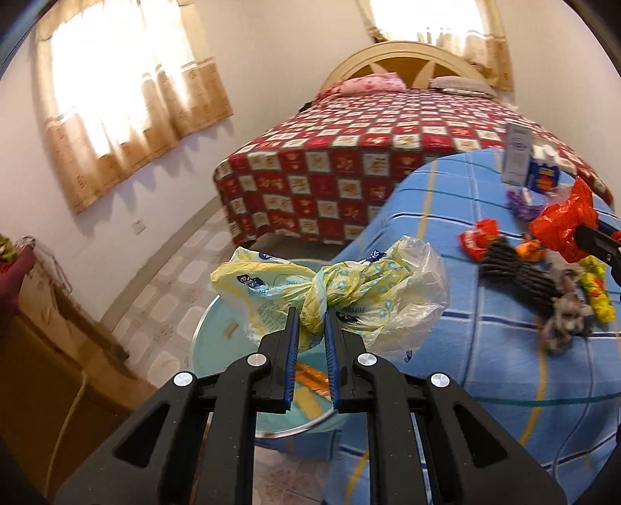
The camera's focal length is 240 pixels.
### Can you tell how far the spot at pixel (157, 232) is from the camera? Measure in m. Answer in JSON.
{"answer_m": 1.483}

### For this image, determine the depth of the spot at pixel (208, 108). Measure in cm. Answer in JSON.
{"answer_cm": 159.7}

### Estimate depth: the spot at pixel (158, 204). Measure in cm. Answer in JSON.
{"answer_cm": 146.0}

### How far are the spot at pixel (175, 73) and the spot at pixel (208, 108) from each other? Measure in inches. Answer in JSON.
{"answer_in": 17.9}

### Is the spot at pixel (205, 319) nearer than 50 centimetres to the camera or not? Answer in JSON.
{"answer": true}

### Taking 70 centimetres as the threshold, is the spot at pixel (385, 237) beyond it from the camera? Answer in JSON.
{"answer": false}

